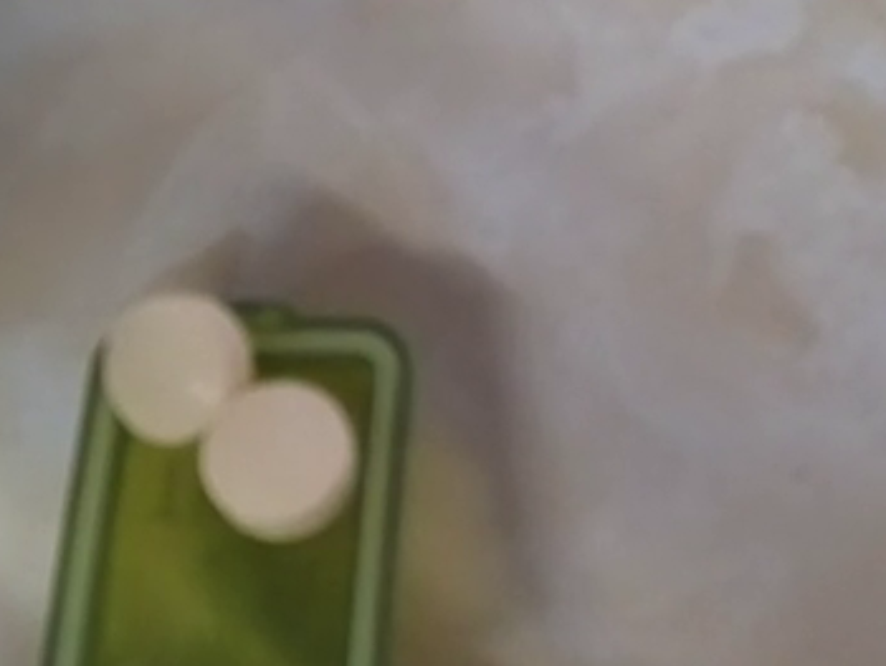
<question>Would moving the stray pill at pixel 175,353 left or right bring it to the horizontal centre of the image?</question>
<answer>right</answer>
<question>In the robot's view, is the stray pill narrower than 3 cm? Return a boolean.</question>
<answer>True</answer>
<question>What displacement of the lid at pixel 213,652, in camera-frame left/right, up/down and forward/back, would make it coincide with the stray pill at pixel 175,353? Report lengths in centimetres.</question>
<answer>left by 0.4 / up by 2.4 / forward by 0.5</answer>
